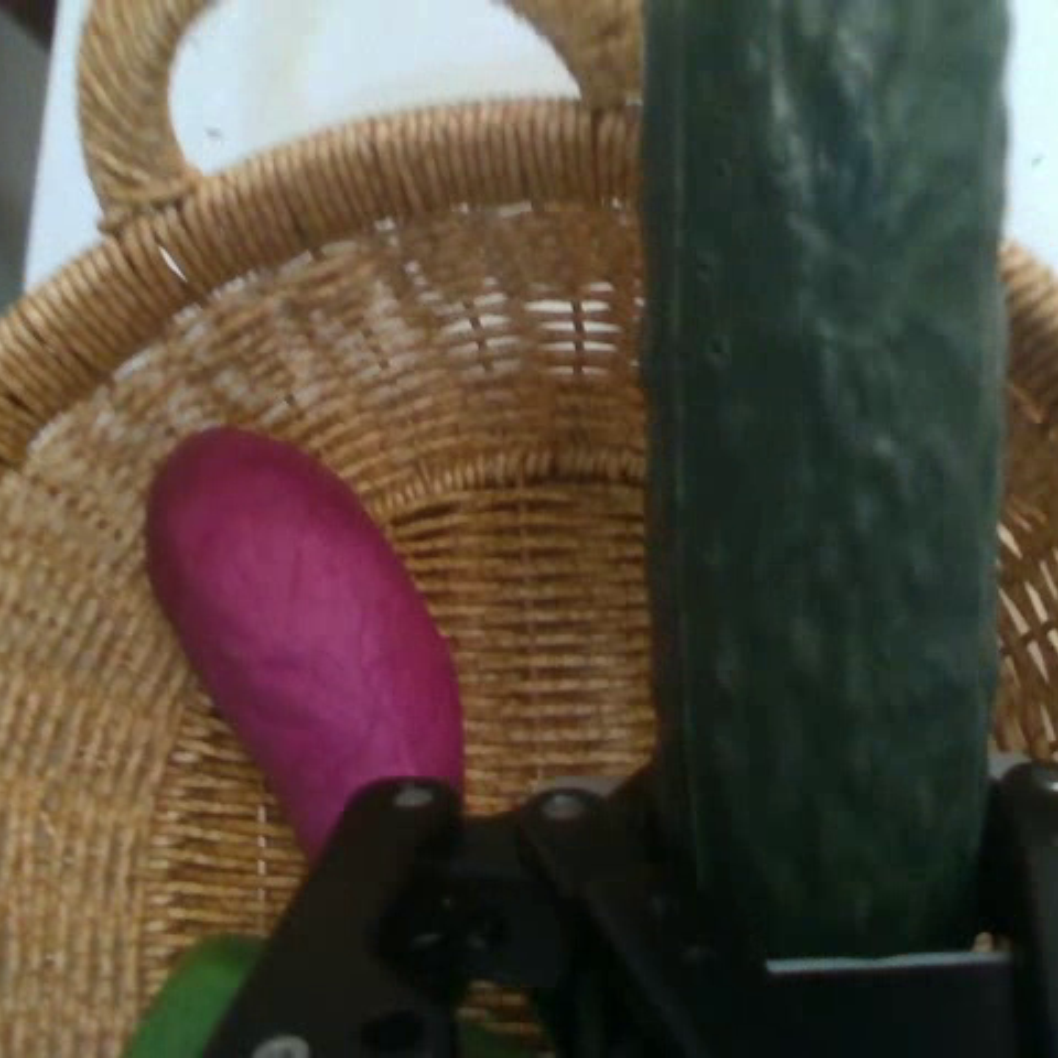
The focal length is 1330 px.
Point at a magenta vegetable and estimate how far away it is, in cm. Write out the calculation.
Location: (311, 640)
Edges: (204, 682), (402, 566)
Span in the image = √((402 - 204)² + (682 - 566)²) = 229 px
Actual span ≈ 4.3 cm
Distance = focal length × actual span / span in the image = 1330 × 4.3 / 229 = 25.0 cm
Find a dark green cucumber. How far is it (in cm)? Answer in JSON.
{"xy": [825, 133], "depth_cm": 10.7}
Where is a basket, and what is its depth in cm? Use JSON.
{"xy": [404, 296], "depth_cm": 27.2}
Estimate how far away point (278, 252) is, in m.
0.259
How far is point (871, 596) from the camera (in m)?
0.117
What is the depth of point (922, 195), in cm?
10.9
